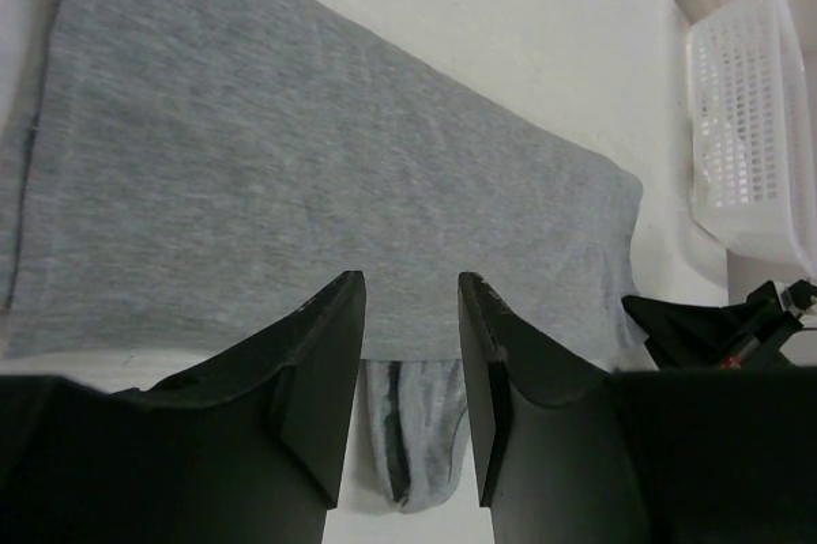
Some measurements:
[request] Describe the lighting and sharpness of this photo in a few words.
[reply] Dim lighting, slightly soft focus
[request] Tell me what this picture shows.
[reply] A grey garment or cloth lies spread on a white surface beneath a black gripper, with another black gripper touching its right edge and a white perforated plastic basket at the upper right.
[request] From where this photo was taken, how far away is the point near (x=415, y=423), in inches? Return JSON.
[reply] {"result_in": 10.5}
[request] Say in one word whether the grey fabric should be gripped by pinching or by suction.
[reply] Pinching
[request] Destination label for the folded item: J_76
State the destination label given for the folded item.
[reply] The destination label for the folded item is J_76.
